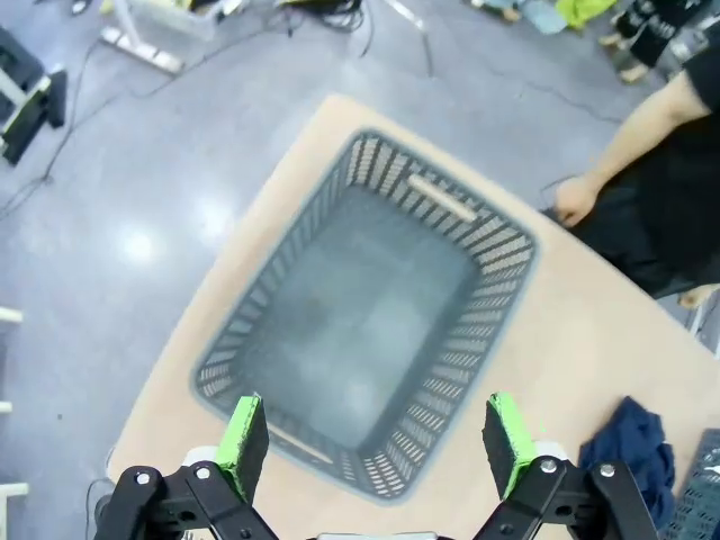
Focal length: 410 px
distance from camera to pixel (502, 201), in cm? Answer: 52 centimetres
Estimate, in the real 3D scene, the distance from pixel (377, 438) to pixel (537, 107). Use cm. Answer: 167 centimetres
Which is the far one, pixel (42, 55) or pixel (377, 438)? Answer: Pixel (42, 55)
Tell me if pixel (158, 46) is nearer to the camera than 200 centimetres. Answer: Yes
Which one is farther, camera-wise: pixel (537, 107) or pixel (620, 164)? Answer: Pixel (537, 107)
